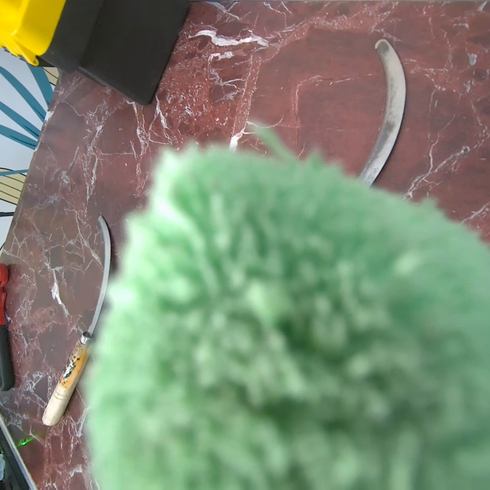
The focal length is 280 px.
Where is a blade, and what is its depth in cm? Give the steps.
Location: (394, 70)
Edges: (377, 176), (393, 49)
Size in pixels = √((393 − 377)² + (176 − 49)²) = 128 px
True size ≈ 11.0 cm
Distance = focal length × true size / size in pixels = 280 × 11.0 / 128 = 24.1 cm
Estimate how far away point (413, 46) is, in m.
0.24
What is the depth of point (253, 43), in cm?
32.0
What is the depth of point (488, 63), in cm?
21.2
